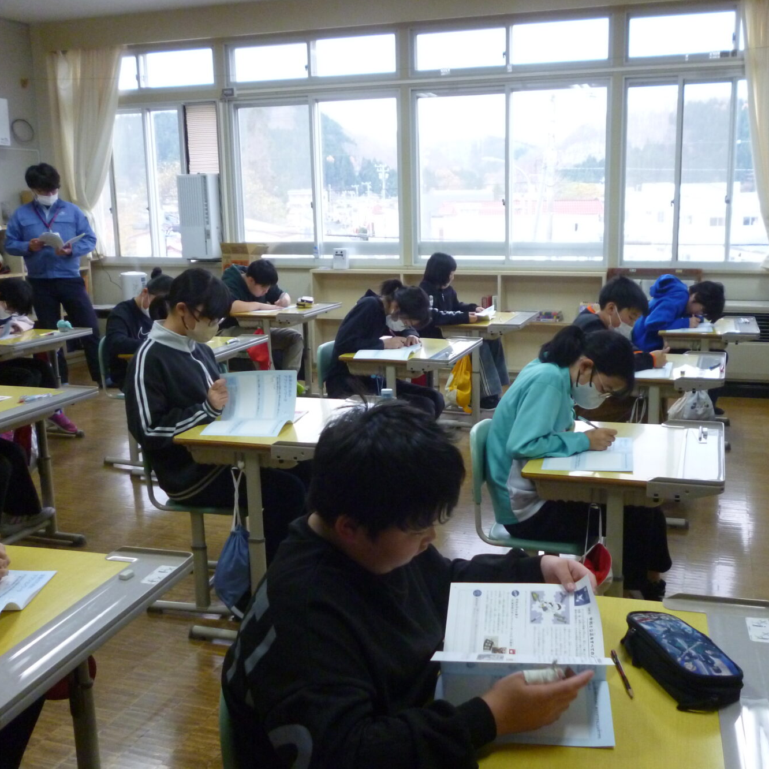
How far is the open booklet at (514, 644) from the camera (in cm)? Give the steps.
Edges: (432, 658), (611, 660)
True span ≈ 27.1 cm
Span in the image = √((611 - 432)² + (660 - 658)²) = 179 px
Focal length ≈ 840 px
Depth = focal length · true span / span in the image = 840 · 27.1 / 179 = 127.2 cm
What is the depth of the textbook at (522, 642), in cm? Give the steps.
Edges: (432, 659), (612, 660)
True span ≈ 27.2 cm
Span in the image = √((612 - 432)² + (660 - 659)²) = 180 px
Depth = focal length · true span / span in the image = 840 · 27.2 / 180 = 126.9 cm
